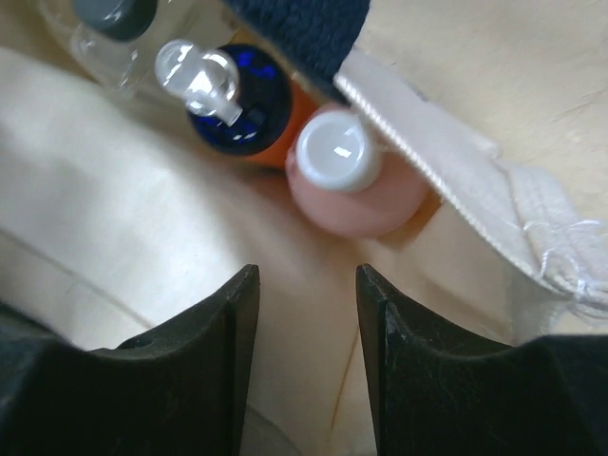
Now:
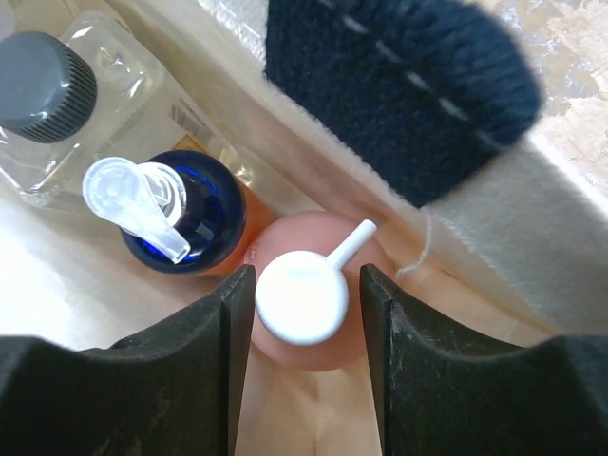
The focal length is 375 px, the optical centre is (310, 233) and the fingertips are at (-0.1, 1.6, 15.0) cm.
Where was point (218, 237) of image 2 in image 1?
[266, 123]
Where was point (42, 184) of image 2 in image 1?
[125, 81]
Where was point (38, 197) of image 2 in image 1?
[123, 91]
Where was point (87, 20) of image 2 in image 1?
out of view
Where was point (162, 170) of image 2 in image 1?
[218, 57]
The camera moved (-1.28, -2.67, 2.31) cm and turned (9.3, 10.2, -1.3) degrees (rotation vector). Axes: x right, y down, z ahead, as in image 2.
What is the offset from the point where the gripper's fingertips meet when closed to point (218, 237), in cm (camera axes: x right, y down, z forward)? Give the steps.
In image 1: (266, 123)
Lens distortion: small
Without the rotation = (266, 123) rotated by (-9.3, -10.2, 1.3) degrees = (201, 182)
Shift in y = 182 - 237 = -55 px
Pixels from centre = 182 - 233 = -51 px
Depth = (focal length * move down - pixels from centre * move ahead) / shift = (375 * (-2.67) - (-51) * 2.31) / (-55) = (-1001.25 - (-117.81)) / (-55) = -883.44 / (-55) = 16.1 cm
Right of the camera = (x - centre x) * depth / focal length = (218 - 310) * 16.1 / 375 = -3.9 cm
Down from the camera = (y - centre y) * depth / focal length = (237 - 233) * 16.1 / 375 = 0.2 cm
From the fingertips = (right, down, depth) - fingertips = (-3.9, 0.2, 16.1) - (-0.1, 1.6, 15.0) = (-3.8, -1.4, 1.1) cm
Would closing now pinch that exact spot? no
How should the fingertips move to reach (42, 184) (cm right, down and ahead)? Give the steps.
In image 1: (125, 81)
Lens distortion: small
Without the rotation = (125, 81) rotated by (-9.3, -10.2, 1.3) degrees = (50, 131)
Shift in y = 131 - 184 = -53 px
Pixels from centre = 131 - 233 = -102 px
Depth = (focal length * move down - pixels from centre * move ahead) / shift = (375 * (-2.67) - (-102) * 2.31) / (-53) = (-1001.25 - (-235.62)) / (-53) = -765.63 / (-53) = 14.4 cm
Right of the camera: about -10.5 cm
Down from the camera: about -1.9 cm
From the fingertips = (right, down, depth) - fingertips = (-10.5, -1.9, 14.4) - (-0.1, 1.6, 15.0) = (-10.4, -3.5, -0.6) cm
Would closing now pinch that exact spot? no
